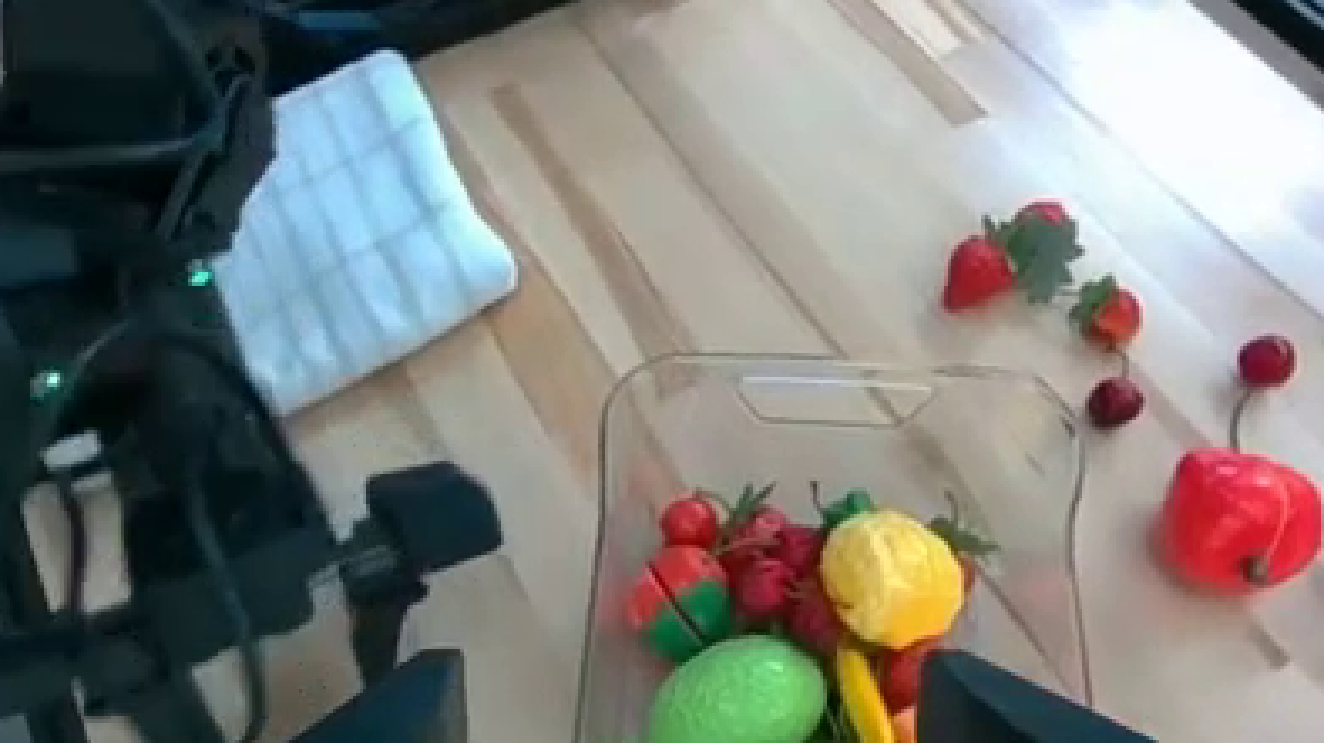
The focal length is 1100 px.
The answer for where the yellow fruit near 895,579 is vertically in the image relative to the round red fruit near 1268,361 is down.
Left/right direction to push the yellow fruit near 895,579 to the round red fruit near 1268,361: right.
